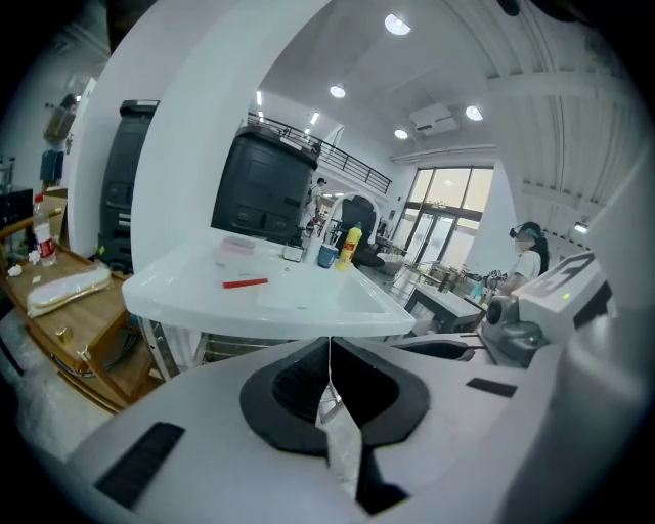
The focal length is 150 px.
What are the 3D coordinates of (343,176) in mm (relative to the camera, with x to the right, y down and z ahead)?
(570, -3277, 5480)

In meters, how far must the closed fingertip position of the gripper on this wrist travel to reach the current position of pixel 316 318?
0.209

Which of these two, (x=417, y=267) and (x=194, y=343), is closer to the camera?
(x=194, y=343)

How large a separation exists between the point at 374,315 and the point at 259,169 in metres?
0.877

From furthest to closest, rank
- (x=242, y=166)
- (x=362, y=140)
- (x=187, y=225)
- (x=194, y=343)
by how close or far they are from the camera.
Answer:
(x=362, y=140)
(x=242, y=166)
(x=194, y=343)
(x=187, y=225)

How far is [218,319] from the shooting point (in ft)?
0.705

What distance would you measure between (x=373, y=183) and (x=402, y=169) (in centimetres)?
158.4

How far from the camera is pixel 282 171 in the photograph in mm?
797

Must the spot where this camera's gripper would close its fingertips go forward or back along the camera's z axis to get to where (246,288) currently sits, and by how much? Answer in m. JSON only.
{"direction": "forward", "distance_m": 0.278}

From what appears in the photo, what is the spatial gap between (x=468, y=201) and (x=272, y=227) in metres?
5.947

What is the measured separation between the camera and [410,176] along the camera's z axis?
226.64 inches

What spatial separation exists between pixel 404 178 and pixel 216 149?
738.9cm

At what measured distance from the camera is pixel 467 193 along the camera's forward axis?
3.859 m

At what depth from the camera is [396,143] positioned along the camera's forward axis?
524.9 centimetres

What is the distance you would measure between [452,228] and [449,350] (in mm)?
5839

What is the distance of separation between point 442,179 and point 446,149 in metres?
1.210

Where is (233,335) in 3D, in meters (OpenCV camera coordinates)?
(-0.164, 0.128, 0.229)

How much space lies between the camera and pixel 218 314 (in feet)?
0.709

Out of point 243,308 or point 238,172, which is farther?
point 238,172

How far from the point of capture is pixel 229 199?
0.708m

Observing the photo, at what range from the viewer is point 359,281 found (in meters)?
0.640

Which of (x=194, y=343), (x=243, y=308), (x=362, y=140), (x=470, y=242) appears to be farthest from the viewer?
(x=362, y=140)

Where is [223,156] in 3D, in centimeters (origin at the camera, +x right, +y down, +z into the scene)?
(-39.9, -40.4, 45.4)

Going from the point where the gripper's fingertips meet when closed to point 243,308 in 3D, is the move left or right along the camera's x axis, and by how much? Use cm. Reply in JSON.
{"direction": "left", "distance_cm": 16.7}

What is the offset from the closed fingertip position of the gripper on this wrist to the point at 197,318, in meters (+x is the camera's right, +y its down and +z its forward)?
(-0.223, 0.040, 0.089)

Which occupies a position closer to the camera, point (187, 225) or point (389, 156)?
point (187, 225)

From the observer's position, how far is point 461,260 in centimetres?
380.0
